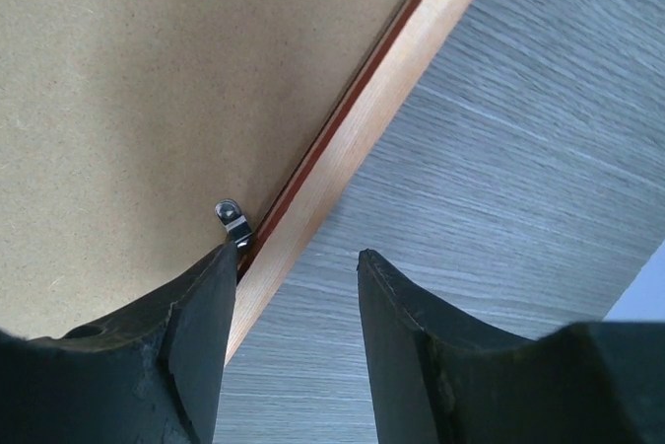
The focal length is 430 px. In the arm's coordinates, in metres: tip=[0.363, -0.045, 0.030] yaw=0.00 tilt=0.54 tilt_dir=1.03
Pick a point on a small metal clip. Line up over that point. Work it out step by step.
Small metal clip: at (232, 217)
Going straight down, the gripper lands at: (286, 240)
Gap right in the image ≈ -0.019 m
Gap up in the image ≈ 0.010 m
Image right, in the arm's axes = (cos(yaw), sin(yaw)) = (cos(0.00), sin(0.00)) = (1.000, 0.000)
Image up, in the arm's axes = (-sin(yaw), cos(yaw)) = (0.000, 1.000)
Move = gap right × image right + gap up × image up = -0.019 × (1.000, 0.000) + 0.010 × (0.000, 1.000) = (-0.019, 0.010) m
Target = tip + move = (0.363, -0.045) + (-0.019, 0.010) = (0.344, -0.035) m
Length of the move = √((-0.019)² + 0.010²) = 0.021 m
Lined up before the move (within 0.02 m)? 0.021 ≥ 0.02, so no
